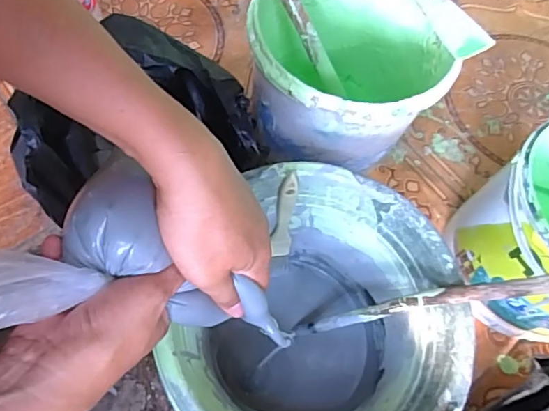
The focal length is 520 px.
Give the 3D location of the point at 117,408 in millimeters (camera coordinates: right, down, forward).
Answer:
(-163, 208, 546)

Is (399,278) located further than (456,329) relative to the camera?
Yes

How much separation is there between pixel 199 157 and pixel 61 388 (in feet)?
0.457

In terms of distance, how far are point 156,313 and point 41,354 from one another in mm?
66

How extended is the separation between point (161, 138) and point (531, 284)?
0.949 ft

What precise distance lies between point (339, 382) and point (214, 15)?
20.53 inches

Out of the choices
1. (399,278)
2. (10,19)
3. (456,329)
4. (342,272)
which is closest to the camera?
(10,19)

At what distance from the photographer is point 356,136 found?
52.1 cm

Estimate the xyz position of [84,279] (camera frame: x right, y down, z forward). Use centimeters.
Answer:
(-11.1, 4.3, 30.0)

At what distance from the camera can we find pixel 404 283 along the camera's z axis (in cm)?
49.6

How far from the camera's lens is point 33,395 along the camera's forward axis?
266mm

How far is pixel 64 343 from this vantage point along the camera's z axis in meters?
0.283

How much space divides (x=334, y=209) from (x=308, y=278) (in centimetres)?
12.4

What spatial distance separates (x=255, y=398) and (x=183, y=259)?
0.271 meters

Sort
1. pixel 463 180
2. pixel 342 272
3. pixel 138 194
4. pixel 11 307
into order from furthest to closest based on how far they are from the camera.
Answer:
pixel 463 180, pixel 342 272, pixel 138 194, pixel 11 307

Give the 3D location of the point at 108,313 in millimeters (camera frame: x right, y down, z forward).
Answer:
(-94, 60, 294)

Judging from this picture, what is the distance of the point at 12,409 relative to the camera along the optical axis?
0.262 m

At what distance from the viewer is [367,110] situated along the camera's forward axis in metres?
0.465

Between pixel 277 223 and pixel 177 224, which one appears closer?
pixel 177 224

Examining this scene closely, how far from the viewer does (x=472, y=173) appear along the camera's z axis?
68.3 centimetres

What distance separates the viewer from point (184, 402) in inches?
14.98

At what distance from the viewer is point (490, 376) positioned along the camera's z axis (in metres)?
0.586
